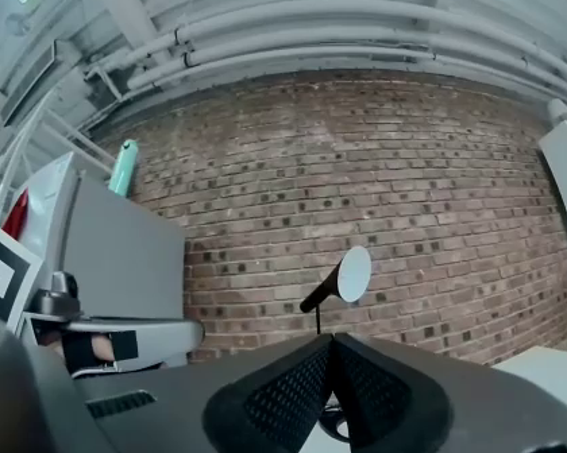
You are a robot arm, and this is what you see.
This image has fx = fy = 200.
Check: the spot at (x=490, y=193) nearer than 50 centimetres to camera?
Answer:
No.
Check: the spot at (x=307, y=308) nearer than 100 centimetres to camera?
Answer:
Yes.
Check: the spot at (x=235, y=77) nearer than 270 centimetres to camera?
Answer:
Yes.
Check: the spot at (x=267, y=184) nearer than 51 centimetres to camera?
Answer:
No.
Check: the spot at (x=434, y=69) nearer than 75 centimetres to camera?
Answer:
No.
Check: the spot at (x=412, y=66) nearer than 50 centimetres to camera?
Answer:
No.
